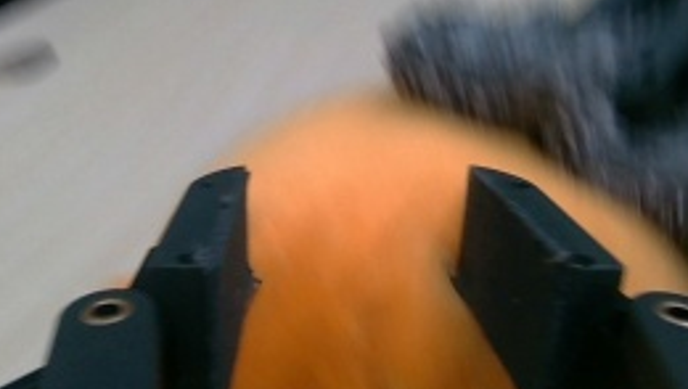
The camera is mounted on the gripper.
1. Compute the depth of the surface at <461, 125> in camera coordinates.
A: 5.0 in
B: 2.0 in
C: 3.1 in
A
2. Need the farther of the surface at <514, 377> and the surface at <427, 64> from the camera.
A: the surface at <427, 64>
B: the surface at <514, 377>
A
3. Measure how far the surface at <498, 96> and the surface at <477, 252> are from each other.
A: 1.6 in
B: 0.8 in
A
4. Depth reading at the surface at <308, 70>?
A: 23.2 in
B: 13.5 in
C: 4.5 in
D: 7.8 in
B
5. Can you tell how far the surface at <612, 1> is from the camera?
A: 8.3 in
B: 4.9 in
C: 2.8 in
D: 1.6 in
B
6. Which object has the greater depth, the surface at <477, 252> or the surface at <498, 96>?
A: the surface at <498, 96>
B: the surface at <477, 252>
A
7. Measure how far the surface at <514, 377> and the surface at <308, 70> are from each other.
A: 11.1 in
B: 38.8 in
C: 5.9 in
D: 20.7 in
A
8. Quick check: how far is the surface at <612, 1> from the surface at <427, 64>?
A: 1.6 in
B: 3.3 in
A
